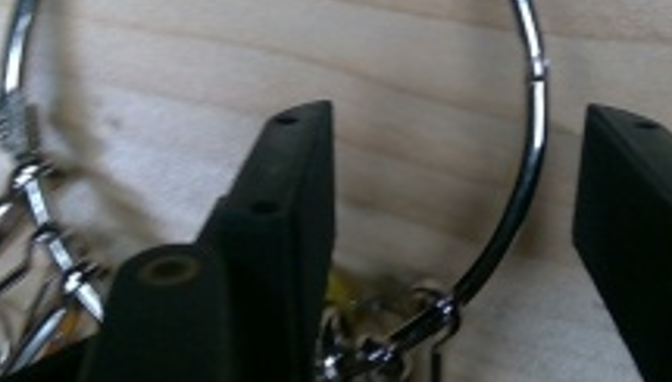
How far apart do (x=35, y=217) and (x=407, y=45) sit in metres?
0.067

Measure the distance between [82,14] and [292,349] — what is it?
73 mm

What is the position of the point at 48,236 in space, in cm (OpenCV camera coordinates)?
(-4.6, 0.7, 11.6)

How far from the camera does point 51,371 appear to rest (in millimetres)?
70

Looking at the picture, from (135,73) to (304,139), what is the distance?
1.78 inches

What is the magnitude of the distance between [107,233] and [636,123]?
90mm

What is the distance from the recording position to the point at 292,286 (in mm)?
73

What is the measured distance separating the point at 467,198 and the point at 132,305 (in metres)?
0.067

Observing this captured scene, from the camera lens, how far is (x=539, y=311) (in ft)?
0.395

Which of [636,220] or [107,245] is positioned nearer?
[636,220]

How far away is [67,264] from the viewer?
0.382 ft

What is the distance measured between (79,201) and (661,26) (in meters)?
0.104

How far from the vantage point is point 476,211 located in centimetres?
11.7

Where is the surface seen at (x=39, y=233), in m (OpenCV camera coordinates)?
(-0.048, 0.007, 0.116)

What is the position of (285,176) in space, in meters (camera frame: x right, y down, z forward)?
(-0.005, -0.002, 0.078)

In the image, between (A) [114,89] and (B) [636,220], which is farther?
(A) [114,89]

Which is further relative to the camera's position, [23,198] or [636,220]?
[23,198]

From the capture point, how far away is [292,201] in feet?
0.242

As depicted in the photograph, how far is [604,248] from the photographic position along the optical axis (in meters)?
0.087

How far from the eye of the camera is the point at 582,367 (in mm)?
122

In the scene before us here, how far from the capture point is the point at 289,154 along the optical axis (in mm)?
83
